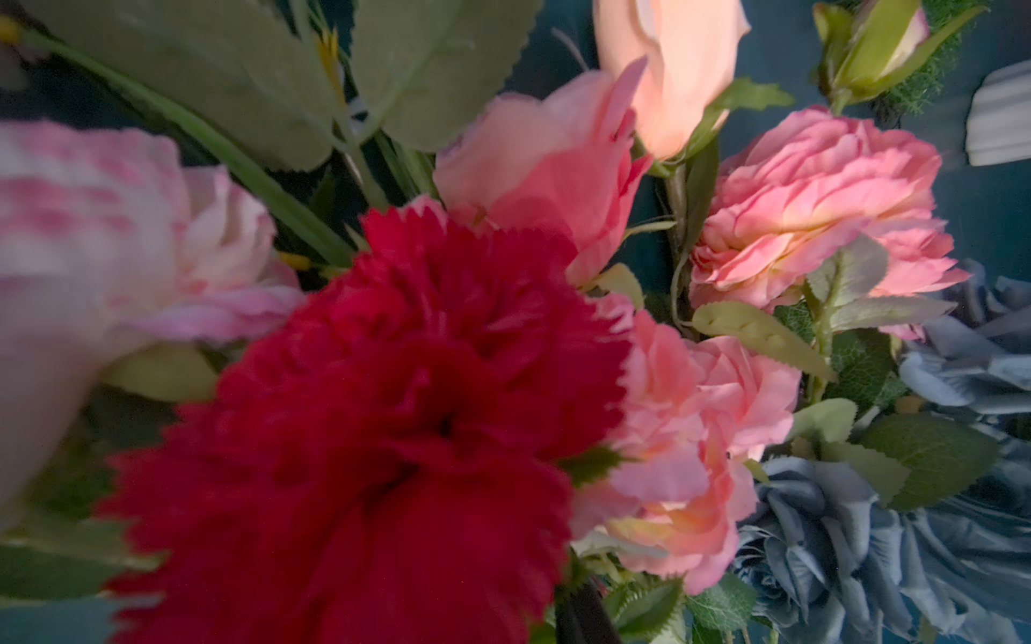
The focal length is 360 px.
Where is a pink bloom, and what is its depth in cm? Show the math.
Location: (538, 168)
Opposite edges: (488, 106), (637, 187)
Size in the image = sqrt((637 - 488)**2 + (187 - 106)**2) = 170 px
Physical size ~ 4.2 cm
Distance = focal length * physical size / size in the image = 360 * 4.2 / 170 = 8.9 cm
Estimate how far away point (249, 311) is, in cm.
6.2
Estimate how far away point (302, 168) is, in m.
0.085
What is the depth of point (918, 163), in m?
0.104
